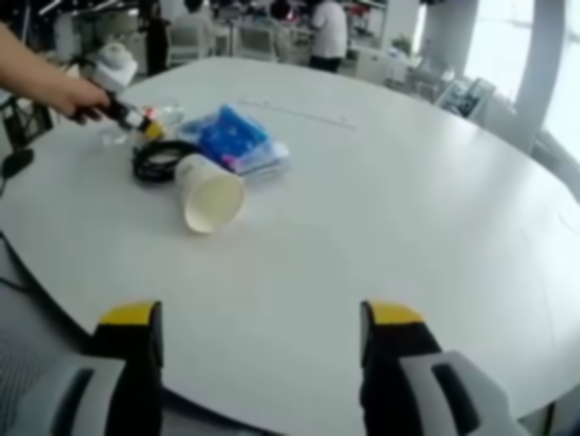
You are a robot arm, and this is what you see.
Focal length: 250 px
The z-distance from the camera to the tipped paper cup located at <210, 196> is 25.0cm.
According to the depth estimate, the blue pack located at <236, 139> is 36.1cm from the camera.
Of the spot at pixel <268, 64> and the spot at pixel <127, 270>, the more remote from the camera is the spot at pixel <268, 64>.
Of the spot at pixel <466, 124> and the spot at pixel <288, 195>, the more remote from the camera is the spot at pixel <466, 124>.
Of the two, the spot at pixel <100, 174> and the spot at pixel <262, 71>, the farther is the spot at pixel <262, 71>.
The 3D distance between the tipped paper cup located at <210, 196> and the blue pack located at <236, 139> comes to 14.9cm.
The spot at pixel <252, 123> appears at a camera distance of 35.5cm.
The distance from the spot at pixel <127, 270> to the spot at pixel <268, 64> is 103.1cm.
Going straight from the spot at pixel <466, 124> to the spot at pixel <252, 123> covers 96.3cm.
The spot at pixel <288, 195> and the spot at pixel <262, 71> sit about 72.6cm from each other.
